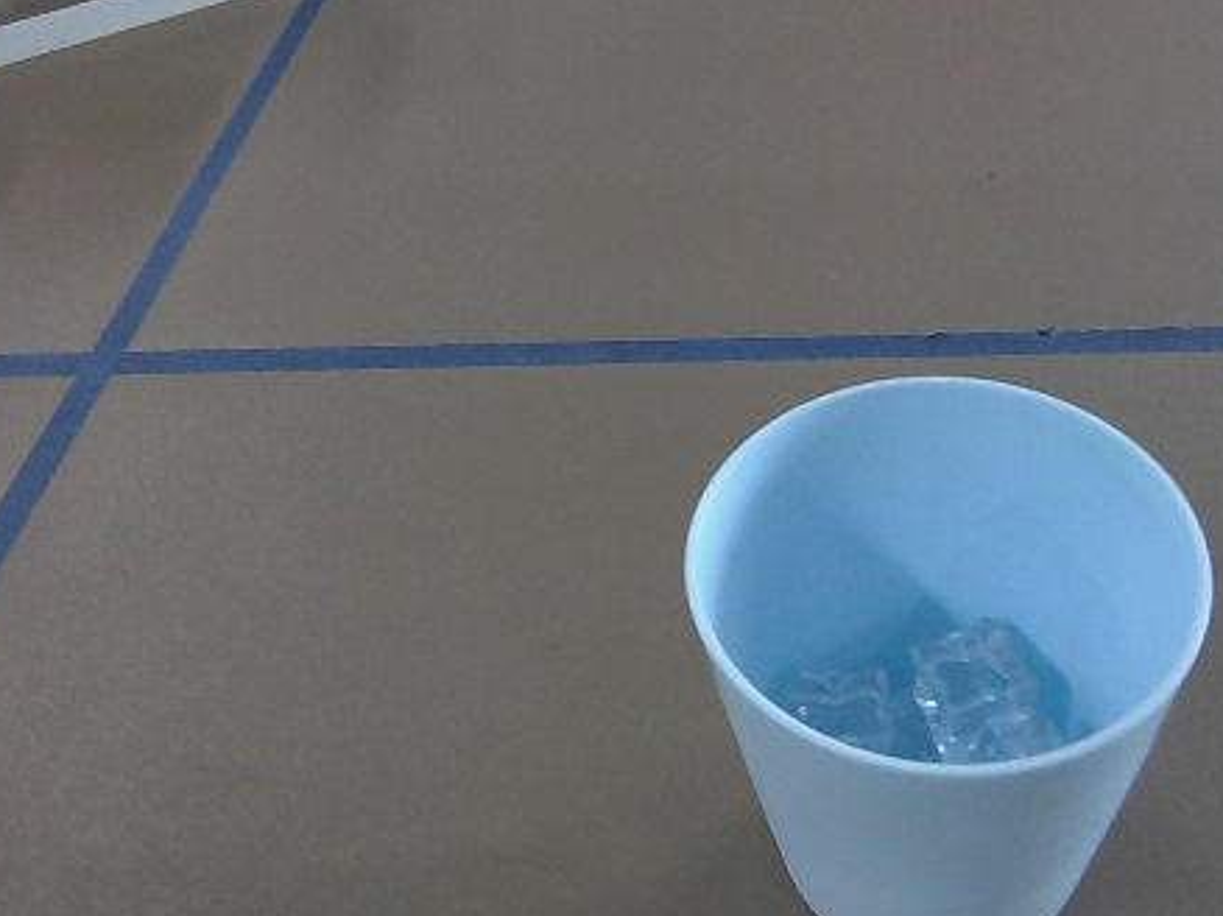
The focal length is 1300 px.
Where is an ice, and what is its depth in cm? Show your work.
Location: (981, 696)
Edges: (925, 717), (1041, 675)
Apparent size = √((1041 − 925)² + (717 − 675)²) = 123 px
Physical size ≈ 2.2 cm
Distance from the camera = focal length × physical size ÷ apparent size = 1300 × 2.2 ÷ 123 = 23.3 cm
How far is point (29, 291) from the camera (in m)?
0.396
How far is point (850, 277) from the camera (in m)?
0.378
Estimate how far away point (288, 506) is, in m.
0.326
